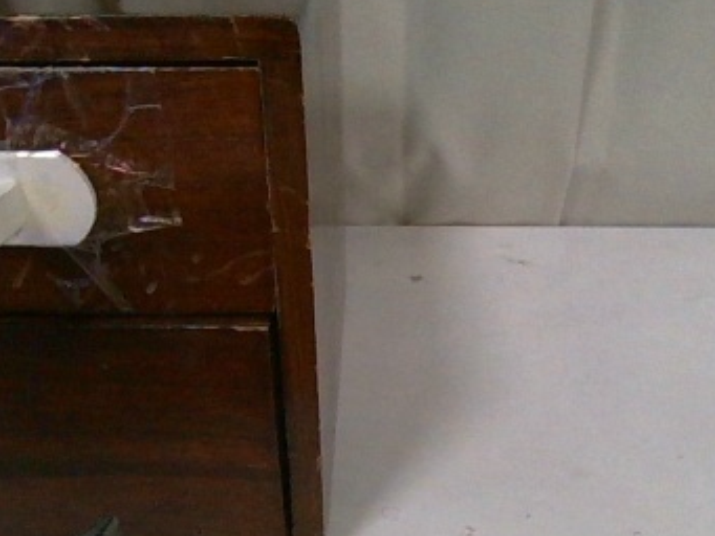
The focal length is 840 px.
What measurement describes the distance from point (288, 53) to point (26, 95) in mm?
77

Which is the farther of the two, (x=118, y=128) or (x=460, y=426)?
(x=460, y=426)

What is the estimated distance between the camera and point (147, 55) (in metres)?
0.24

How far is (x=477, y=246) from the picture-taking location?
2.024 ft

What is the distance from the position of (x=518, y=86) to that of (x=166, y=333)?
37.9 centimetres

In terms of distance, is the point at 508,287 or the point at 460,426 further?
the point at 508,287

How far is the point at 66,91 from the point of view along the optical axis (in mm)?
247

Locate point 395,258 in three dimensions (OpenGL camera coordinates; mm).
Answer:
(27, 6, -601)

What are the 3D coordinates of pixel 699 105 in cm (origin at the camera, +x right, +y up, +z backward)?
(23.6, 11.1, -58.0)

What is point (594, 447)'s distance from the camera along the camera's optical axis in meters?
0.41

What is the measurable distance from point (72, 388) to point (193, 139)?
10.0cm

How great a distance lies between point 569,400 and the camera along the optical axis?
0.44m

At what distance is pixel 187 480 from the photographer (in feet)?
1.00

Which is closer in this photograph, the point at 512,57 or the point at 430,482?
the point at 430,482

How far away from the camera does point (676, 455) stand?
0.40 metres

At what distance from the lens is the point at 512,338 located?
0.50m

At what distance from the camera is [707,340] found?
49.5 centimetres

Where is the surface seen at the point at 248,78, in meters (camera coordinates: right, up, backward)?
(-0.031, 0.053, -0.245)

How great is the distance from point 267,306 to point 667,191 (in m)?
0.44

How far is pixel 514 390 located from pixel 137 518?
8.65 inches

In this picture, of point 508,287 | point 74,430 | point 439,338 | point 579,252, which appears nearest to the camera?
point 74,430

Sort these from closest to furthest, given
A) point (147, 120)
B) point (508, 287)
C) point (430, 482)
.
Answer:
point (147, 120) < point (430, 482) < point (508, 287)

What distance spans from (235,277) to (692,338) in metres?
0.33
